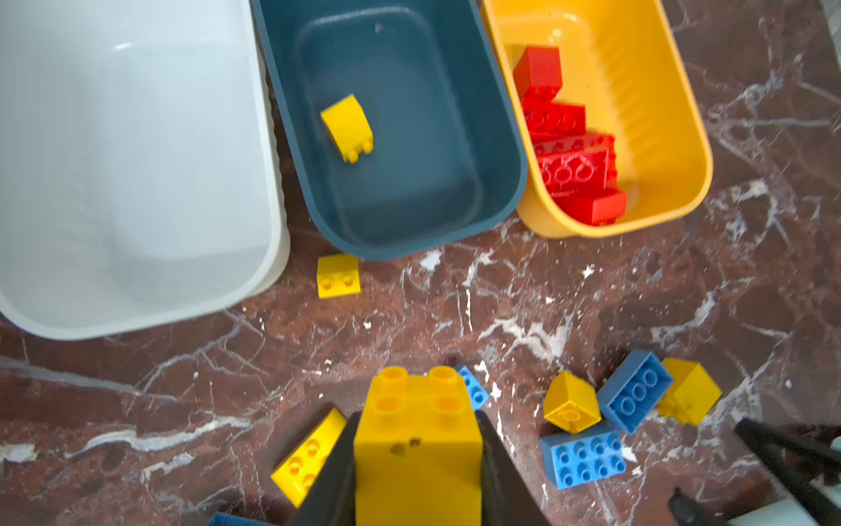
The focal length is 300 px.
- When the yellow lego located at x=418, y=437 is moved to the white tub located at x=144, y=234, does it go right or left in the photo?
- left
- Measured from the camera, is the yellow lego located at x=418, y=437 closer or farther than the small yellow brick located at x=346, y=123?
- closer
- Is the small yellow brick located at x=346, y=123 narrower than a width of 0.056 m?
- yes
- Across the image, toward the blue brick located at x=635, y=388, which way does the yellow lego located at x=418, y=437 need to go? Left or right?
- right
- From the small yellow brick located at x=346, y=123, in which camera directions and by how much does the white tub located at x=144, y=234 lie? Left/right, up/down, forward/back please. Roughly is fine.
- left: 0.16 m / down: 0.09 m / back: 0.00 m
